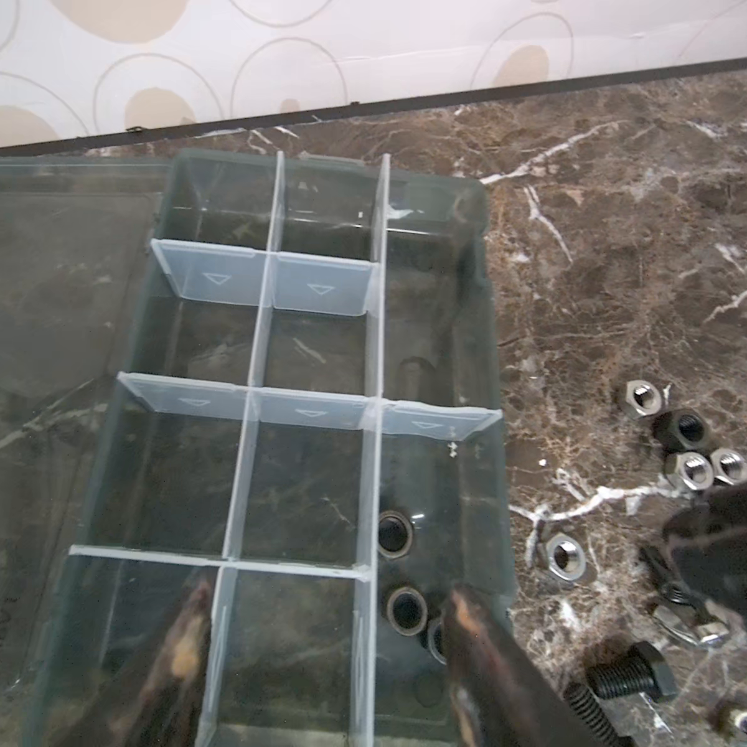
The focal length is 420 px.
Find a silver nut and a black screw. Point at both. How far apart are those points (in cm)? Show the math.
Silver nut: at (685, 468), depth ≈ 25.7 cm
Black screw: at (639, 673), depth ≈ 20.4 cm
Difference in the image plane ≈ 10.7 cm
Depth difference = 25.7 - 20.4 = 5.3 cm
Distance = sqrt(difference in the image plane^2 + depth difference^2) = sqrt(10.7^2 + 5.3^2) = 11.9 cm
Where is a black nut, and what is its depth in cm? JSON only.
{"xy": [681, 429], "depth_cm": 26.3}
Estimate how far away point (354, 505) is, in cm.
23.8
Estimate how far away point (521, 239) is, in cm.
31.4
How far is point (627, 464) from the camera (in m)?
0.258
